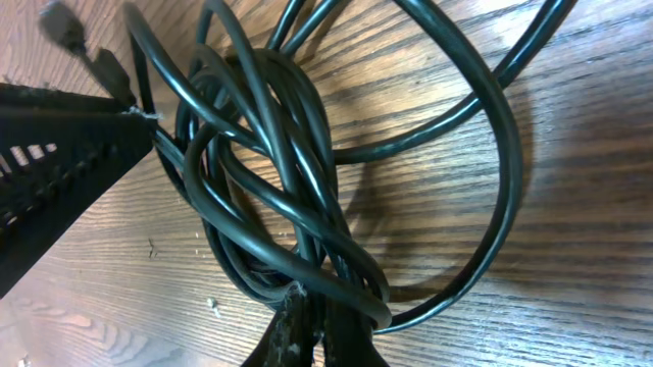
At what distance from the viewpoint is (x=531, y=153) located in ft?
0.28

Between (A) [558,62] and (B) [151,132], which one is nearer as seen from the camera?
(A) [558,62]

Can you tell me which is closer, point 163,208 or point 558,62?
point 558,62

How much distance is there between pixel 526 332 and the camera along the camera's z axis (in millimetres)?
93

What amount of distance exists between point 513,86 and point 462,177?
27 millimetres

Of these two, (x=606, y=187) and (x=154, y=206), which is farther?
(x=154, y=206)

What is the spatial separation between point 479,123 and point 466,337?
0.07 metres

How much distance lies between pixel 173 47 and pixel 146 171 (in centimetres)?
8.2

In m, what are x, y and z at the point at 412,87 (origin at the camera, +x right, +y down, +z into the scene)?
(0.027, -0.028, 0.099)

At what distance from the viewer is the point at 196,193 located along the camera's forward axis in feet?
0.26

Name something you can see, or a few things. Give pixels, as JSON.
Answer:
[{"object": "cables", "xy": [271, 174]}]

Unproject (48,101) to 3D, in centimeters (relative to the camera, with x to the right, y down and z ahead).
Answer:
(-9.4, -2.8, 11.2)

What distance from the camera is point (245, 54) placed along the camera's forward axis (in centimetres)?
8.6

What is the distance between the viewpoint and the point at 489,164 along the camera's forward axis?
91 millimetres

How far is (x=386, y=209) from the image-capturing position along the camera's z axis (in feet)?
0.37

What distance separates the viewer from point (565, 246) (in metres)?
0.08

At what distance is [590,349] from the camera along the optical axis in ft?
0.28

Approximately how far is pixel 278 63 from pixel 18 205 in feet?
0.32
